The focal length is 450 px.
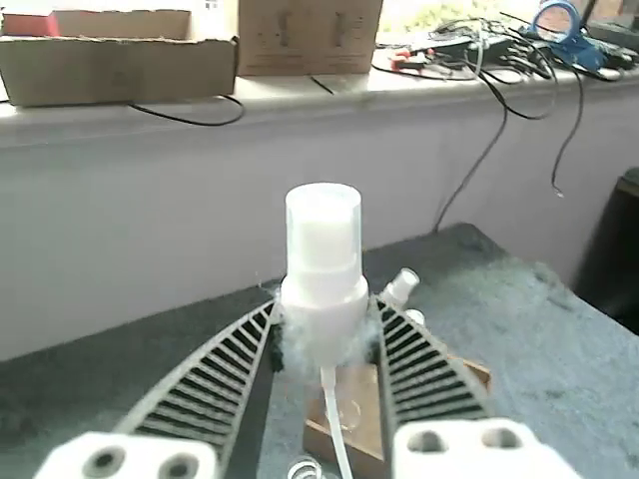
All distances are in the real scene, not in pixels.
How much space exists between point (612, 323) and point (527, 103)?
1.148 ft

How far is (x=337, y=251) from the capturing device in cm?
11.0

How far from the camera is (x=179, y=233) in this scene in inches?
20.53

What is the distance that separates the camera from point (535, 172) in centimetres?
83.4

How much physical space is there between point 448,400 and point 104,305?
508 mm

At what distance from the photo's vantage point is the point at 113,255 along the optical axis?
49.1 cm

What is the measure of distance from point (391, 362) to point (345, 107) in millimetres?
404

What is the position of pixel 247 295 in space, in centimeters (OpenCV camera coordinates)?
(-9.7, 7.6, 60.5)

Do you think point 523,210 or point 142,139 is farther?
point 523,210

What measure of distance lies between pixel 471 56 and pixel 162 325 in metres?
0.517

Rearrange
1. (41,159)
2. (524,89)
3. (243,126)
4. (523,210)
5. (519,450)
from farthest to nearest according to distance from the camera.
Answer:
1. (523,210)
2. (524,89)
3. (243,126)
4. (41,159)
5. (519,450)

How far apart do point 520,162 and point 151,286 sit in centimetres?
63.8

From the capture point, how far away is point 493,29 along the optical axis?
24.88 inches

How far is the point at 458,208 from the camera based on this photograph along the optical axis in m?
0.779

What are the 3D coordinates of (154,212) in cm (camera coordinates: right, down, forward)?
(-18.0, -2.9, 49.3)

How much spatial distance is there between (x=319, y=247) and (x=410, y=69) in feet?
1.658

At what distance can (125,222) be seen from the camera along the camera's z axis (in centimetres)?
48.0

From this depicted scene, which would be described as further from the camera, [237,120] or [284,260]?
[284,260]

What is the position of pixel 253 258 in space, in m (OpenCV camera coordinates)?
(-0.089, 0.027, 0.603)

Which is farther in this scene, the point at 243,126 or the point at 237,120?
the point at 243,126

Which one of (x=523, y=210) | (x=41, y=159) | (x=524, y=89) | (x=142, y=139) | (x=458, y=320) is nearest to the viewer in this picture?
(x=41, y=159)

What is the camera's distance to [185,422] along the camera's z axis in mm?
87

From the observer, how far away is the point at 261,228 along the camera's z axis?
1.918 ft
